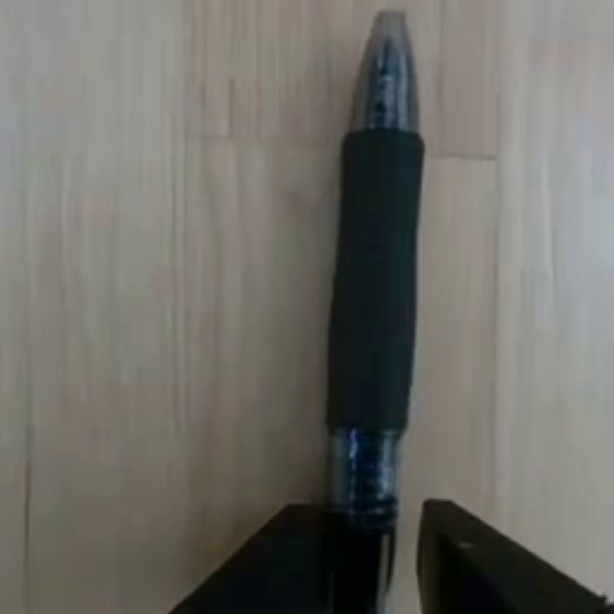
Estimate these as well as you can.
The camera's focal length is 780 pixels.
How long is the black rubber grip at pixel 372,329 at its longest point?
=> Approximately 3.1 cm.
